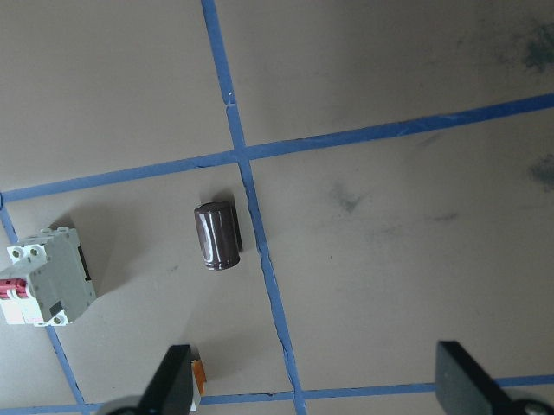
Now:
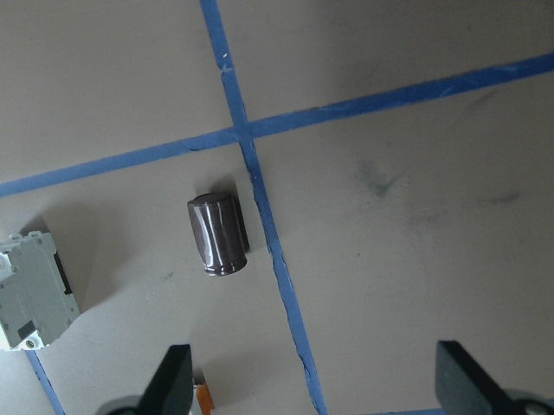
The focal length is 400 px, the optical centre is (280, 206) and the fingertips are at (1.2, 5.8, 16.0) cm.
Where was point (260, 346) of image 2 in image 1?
[248, 329]
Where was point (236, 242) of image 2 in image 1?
[232, 243]
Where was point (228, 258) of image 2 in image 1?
[225, 256]
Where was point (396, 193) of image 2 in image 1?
[361, 209]
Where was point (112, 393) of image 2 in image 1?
[119, 367]
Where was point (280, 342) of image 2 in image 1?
[264, 327]
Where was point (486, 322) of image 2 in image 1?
[431, 316]
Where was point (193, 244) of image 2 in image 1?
[196, 243]
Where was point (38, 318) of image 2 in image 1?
[64, 299]
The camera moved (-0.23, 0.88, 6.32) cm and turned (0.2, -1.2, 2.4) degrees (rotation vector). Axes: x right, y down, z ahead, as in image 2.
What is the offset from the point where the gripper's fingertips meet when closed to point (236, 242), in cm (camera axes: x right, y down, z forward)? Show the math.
Same point in image 1: (232, 243)
Lens distortion: small
With the camera's turn undone = (232, 243) rotated by (-0.2, 1.2, -2.4) degrees = (242, 246)
Shift in x = 242 - 236 = 6 px, too small to triangulate
Depth ≈ 26.2 cm
Right of the camera = (x - centre x) × depth / focal length = (236 - 280) × 26.2 / 400 = -2.9 cm
Down from the camera = (y - centre y) × depth / focal length = (242 - 206) × 26.2 / 400 = 2.4 cm
From the fingertips = (right, down, depth) - fingertips = (-2.9, 2.4, 26.2) - (1.2, 5.8, 16.0) = (-4.1, -3.4, 10.2) cm
Between the fingers? no
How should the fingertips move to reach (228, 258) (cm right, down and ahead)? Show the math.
Same point in image 1: (225, 256)
Lens distortion: small
With the camera's turn undone = (225, 256) rotated by (-0.2, 1.2, -2.4) degrees = (236, 259)
Shift in x = 236 - 228 = 8 px, too small to triangulate
Depth ≈ 26.0 cm
Right of the camera = (x - centre x) × depth / focal length = (228 - 280) × 26.0 / 400 = -3.4 cm
Down from the camera = (y - centre y) × depth / focal length = (258 - 206) × 26.0 / 400 = 3.4 cm
From the fingertips = (right, down, depth) - fingertips = (-3.4, 3.4, 26.0) - (1.2, 5.8, 16.0) = (-4.6, -2.4, 10.0) cm
Between the fingers? no
